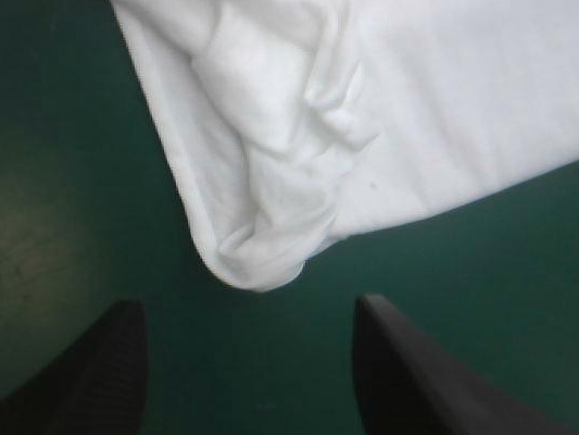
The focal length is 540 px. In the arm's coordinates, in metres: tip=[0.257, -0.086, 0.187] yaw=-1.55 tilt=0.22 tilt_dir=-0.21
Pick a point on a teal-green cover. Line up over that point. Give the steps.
Teal-green cover: pixel (1, 179)
Going straight down, the gripper lands at: (236, 233)
Offset right in the image ≈ -0.093 m
Offset up in the image ≈ 0.026 m
Image right, in the arm's axes = (cos(yaw), sin(yaw)) = (cos(-1.55), sin(-1.55)) = (0.021, -1.000)
Image up, in the arm's axes = (-sin(yaw), cos(yaw)) = (1.000, 0.021)
Move = offset right × image right + offset up × image up = -0.093 × (0.021, -1.000) + 0.026 × (1.000, 0.021) = (0.024, 0.094) m
New position = tip + move = (0.257, -0.086) + (0.024, 0.094) = (0.281, 0.008) m
Length of the move = √(0.024² + 0.094²) = 0.097 m
Lined up to begin with (within 0.02 m)? 0.097 ≥ 0.02, so no
